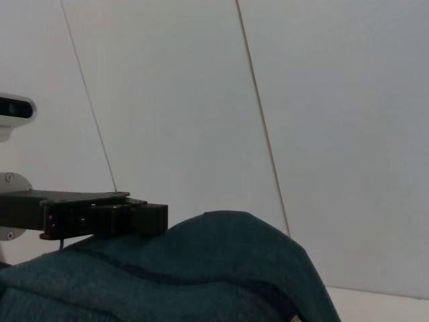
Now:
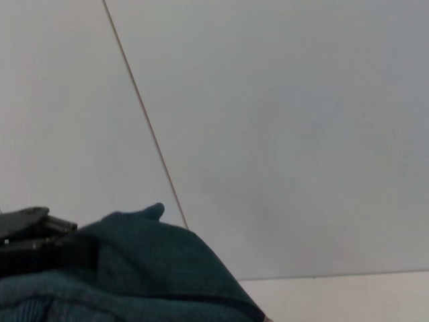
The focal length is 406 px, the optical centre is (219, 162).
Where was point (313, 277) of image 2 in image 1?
[417, 297]
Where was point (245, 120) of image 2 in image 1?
[366, 124]
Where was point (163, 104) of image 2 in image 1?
[280, 98]
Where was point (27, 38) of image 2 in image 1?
[159, 24]
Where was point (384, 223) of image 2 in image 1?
out of view
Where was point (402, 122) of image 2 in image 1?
out of view
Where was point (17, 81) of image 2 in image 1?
[145, 64]
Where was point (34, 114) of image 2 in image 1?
[156, 95]
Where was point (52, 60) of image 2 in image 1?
[179, 47]
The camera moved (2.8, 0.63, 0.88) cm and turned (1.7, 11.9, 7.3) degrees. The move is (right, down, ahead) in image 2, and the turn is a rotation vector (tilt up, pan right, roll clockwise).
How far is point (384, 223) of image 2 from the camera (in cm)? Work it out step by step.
In image 1: out of view, so can't triangulate
Estimated depth ~ 40.4 cm
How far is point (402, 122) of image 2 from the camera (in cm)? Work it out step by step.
In image 1: out of view, so can't triangulate
Estimated depth ~ 36.7 cm
